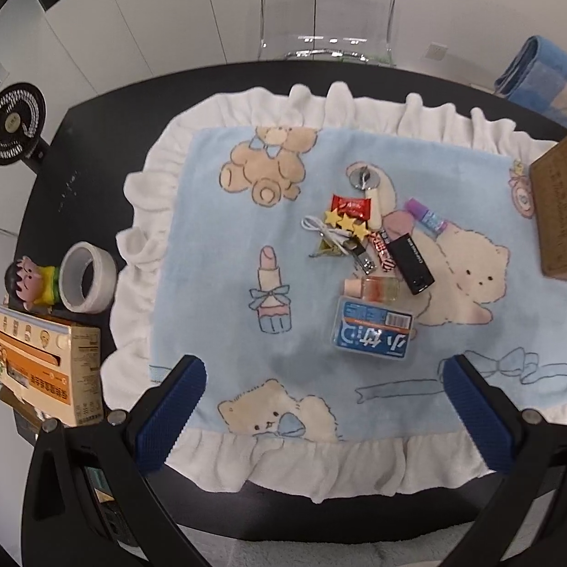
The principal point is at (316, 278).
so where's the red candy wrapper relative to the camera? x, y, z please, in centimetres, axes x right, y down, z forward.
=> [3.2, -7.9, 32.7]
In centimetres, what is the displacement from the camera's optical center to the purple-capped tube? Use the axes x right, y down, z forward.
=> [12.6, -7.3, 33.0]
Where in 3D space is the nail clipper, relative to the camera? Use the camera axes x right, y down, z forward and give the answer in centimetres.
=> [4.3, -2.3, 32.1]
